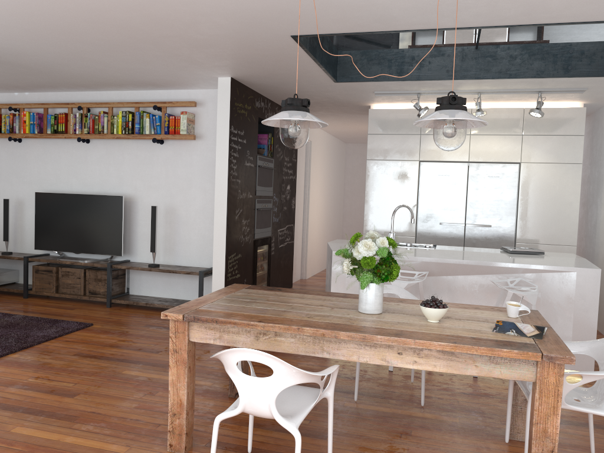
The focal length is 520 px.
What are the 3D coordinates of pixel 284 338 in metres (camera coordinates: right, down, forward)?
(-0.08, 0.54, 2.52)

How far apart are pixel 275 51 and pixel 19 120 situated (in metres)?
3.92

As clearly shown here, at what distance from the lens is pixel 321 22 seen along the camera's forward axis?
11.4ft

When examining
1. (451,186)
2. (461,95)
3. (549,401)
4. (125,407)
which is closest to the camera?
(549,401)

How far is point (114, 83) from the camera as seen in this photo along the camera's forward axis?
5.76m

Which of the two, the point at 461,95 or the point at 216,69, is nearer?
the point at 216,69

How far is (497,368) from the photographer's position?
226 cm

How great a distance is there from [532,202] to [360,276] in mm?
3974

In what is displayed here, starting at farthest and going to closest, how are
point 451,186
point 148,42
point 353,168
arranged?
point 353,168 > point 451,186 > point 148,42

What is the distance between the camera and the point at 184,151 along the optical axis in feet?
19.7

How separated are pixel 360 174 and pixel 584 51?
6574 millimetres

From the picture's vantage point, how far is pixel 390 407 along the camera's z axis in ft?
11.1

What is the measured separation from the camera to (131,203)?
20.4ft

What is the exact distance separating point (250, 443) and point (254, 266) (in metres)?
3.48

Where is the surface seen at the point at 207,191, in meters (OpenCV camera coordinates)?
(-1.08, -0.39, 5.95)

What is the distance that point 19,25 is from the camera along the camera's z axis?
12.5ft

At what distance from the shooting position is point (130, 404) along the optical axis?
10.8ft

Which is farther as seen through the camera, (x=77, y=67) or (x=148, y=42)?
(x=77, y=67)

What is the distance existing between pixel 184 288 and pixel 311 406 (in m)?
3.96

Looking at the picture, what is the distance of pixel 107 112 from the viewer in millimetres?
6134

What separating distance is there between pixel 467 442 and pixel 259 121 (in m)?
4.47

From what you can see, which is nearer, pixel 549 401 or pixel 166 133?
pixel 549 401

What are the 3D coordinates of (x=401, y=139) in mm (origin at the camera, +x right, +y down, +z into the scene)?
(1195, -1046, 6291)
